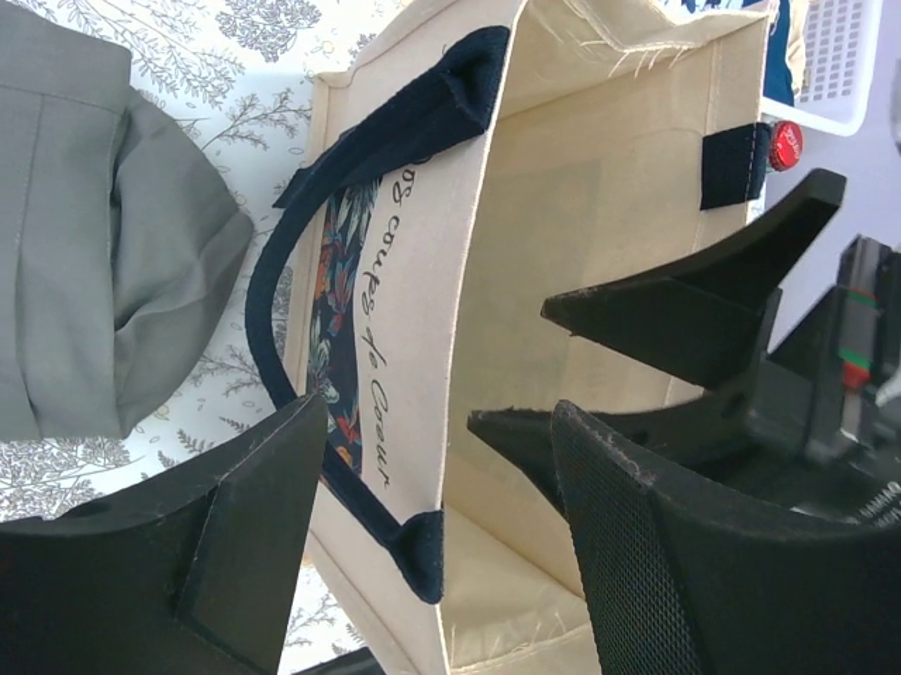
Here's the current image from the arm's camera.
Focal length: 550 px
Q: Still short of the bag @ column 530, row 151 after the jaws advance 180 mm straight ahead? Return JSON.
A: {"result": true}
Q: Compute the lateral displacement of the bag @ column 530, row 151 from the center of the fingertips. Measure in millimeters. Return JSON. Positive means right.
A: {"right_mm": 66}
